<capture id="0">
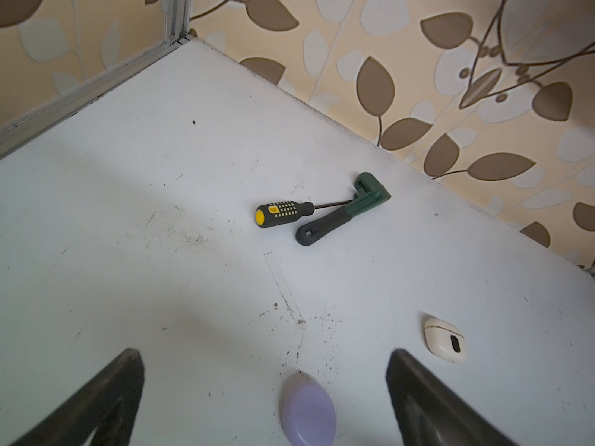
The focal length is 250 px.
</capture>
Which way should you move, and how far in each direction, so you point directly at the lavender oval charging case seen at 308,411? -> 3.7 centimetres right and 14.1 centimetres down
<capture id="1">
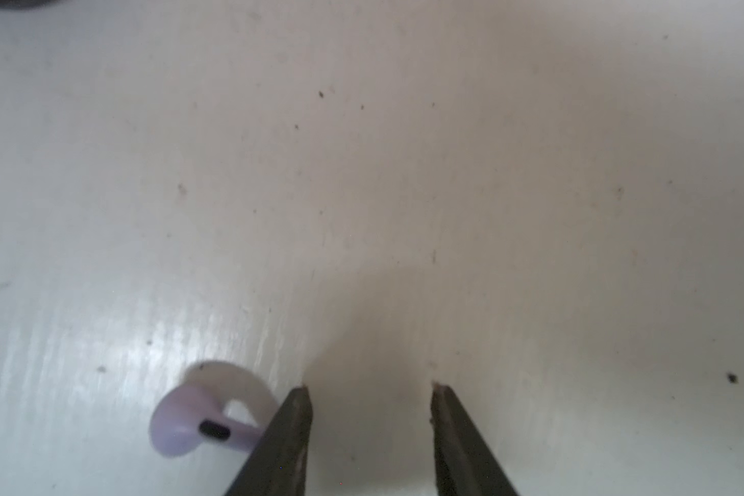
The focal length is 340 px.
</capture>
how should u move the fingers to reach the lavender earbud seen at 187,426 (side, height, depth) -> 4.8 centimetres left, 0.1 centimetres down and 0.4 centimetres back
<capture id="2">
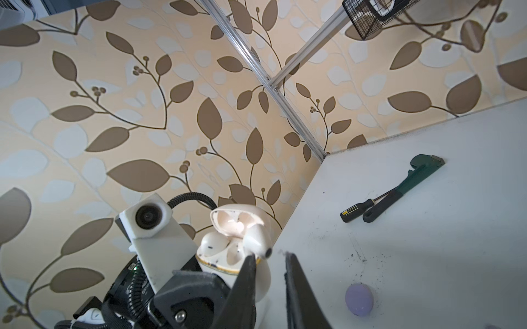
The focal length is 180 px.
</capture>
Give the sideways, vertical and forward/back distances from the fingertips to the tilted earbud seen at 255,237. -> 0.7 centimetres left, 0.1 centimetres up and 1.5 centimetres forward
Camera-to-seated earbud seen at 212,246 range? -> 12.2 centimetres
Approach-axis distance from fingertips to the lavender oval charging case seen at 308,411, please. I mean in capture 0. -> 6.0 centimetres
